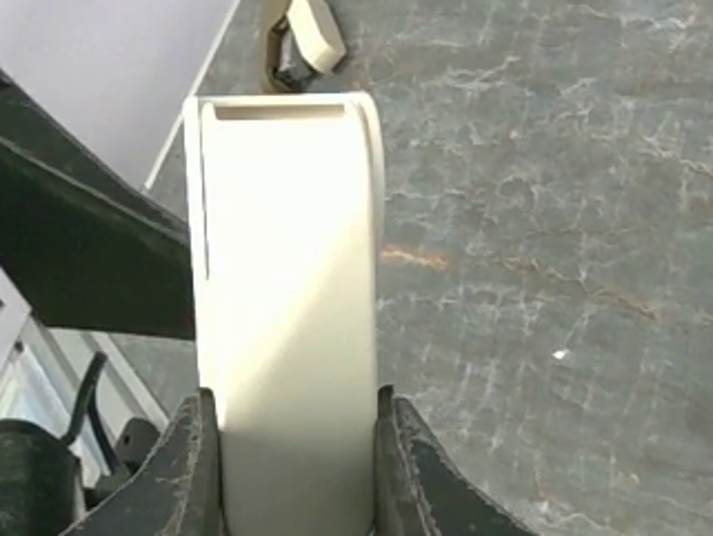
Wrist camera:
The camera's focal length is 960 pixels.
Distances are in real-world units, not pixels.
Between pixel (225, 425) and pixel (323, 508), how far is it? No need to be exact.
Answer:
about 0.02 metres
Pixel (698, 161) or pixel (323, 508), farther from camera?
Answer:
pixel (698, 161)
What is the Euclidean distance between pixel (254, 176) and pixel (491, 18)? No need to be exact.
Answer:
about 0.36 metres
Which is closer to the camera if you compare pixel (41, 299) and pixel (380, 514)?
Answer:
pixel (380, 514)
Say the depth of pixel (254, 176). No need to be exact.
Answer:
about 0.12 metres
Please tell me whether pixel (491, 18) or pixel (225, 425) is farther from the camera.
Answer:
pixel (491, 18)
Please compute the straight-line distance between pixel (698, 161) and pixel (41, 299). No need to be exact.
Answer:
about 0.24 metres
